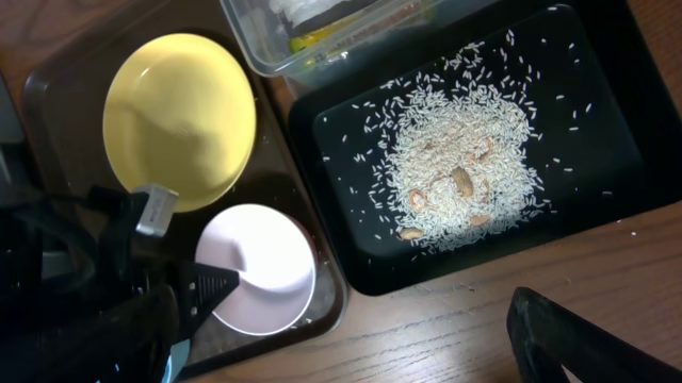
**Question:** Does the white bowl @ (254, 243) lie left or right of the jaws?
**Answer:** left

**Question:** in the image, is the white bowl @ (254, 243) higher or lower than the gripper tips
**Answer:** higher

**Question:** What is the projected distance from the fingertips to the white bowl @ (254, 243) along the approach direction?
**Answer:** 22.8 cm

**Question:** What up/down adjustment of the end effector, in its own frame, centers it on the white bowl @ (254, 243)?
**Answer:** down 12.6 cm

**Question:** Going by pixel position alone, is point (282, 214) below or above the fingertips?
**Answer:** above

